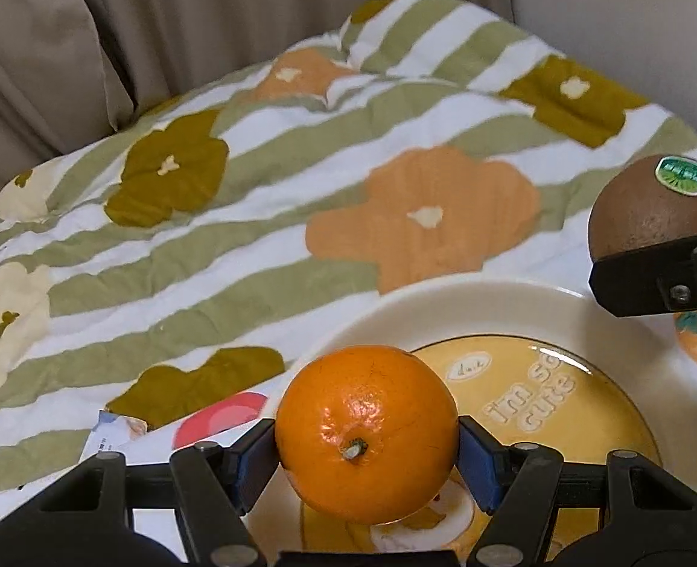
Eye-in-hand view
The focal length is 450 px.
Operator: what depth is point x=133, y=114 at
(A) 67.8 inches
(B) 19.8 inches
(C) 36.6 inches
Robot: (C)
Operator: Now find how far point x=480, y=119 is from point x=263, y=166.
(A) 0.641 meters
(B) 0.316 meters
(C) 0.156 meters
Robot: (B)
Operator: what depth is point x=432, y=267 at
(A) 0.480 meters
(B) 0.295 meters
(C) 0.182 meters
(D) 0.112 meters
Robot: (A)
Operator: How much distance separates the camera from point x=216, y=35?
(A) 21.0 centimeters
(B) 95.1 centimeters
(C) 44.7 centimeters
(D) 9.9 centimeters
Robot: (B)
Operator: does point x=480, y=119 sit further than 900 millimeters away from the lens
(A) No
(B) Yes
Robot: (A)
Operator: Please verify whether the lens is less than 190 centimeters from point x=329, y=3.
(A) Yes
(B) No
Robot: (A)
